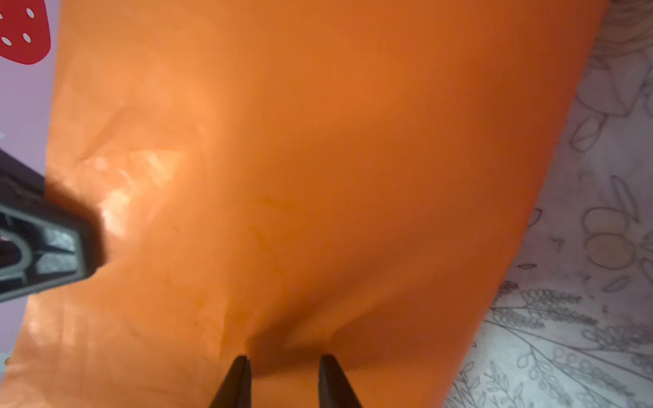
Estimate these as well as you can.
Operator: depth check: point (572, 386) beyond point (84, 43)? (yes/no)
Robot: yes
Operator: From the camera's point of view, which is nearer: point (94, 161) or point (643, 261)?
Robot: point (94, 161)
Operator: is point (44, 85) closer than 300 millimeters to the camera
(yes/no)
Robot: no
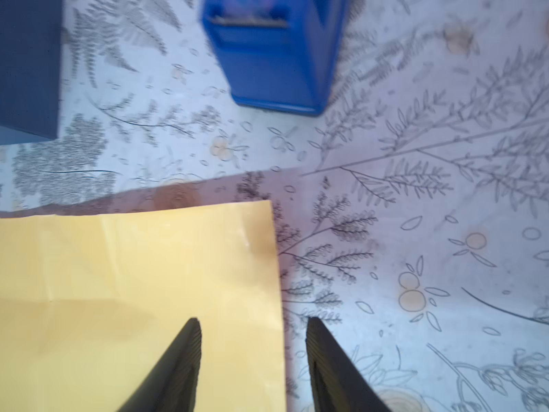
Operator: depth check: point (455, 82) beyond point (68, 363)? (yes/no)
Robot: no
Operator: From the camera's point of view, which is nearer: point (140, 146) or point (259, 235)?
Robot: point (259, 235)
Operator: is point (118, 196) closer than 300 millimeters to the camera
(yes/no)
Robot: yes
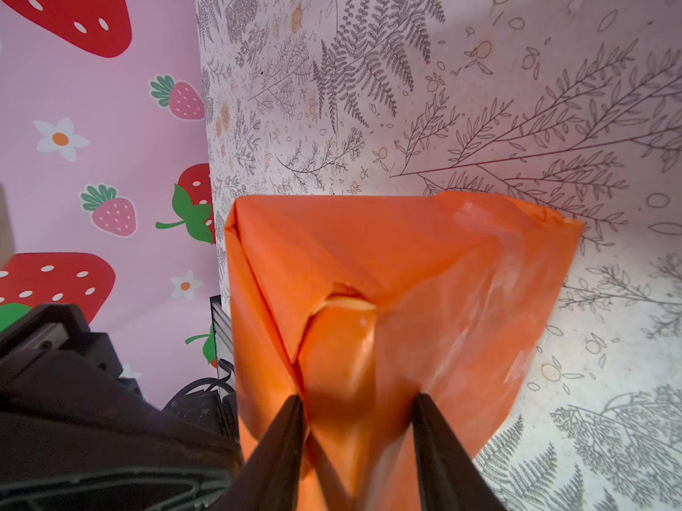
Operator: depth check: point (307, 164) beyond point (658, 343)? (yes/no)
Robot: yes
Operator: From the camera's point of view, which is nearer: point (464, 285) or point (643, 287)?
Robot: point (464, 285)
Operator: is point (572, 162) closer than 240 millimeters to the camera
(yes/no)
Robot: yes
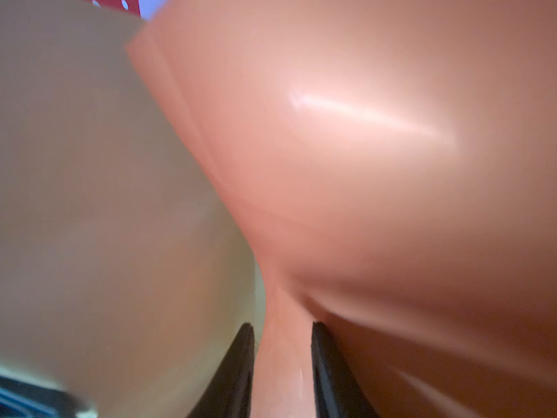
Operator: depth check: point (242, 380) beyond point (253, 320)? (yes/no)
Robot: no
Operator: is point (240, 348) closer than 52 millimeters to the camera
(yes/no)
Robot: no
